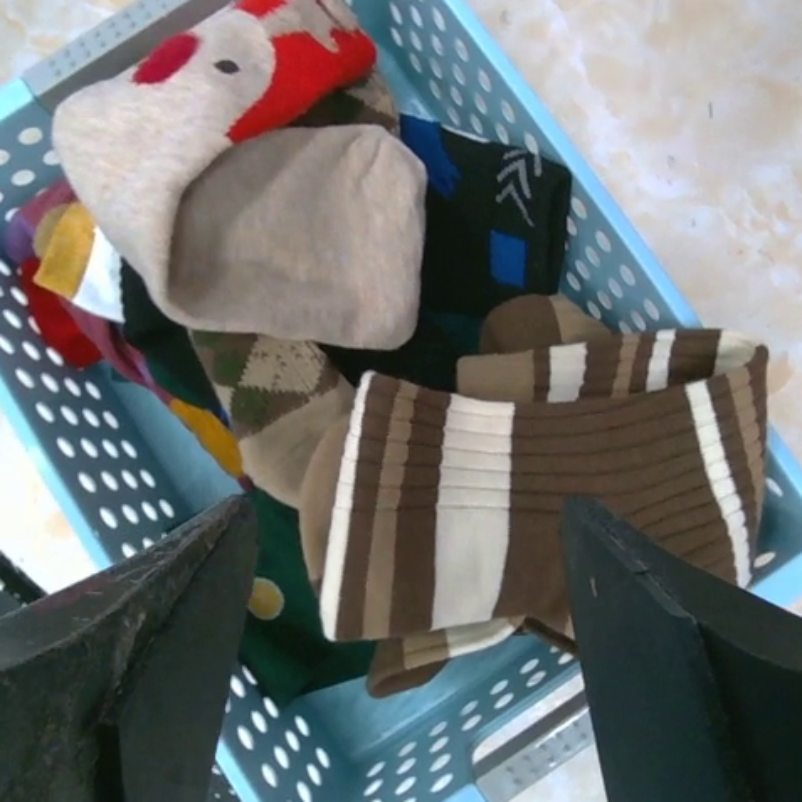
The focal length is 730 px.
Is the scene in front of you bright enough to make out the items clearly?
Yes, the scene is brightly lit and the items are easy to make out.
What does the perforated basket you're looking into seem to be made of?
Plastic
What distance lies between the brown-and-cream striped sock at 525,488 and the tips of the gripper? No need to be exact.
3 in
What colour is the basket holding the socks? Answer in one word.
Blue
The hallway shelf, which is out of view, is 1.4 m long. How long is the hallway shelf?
1.4 m
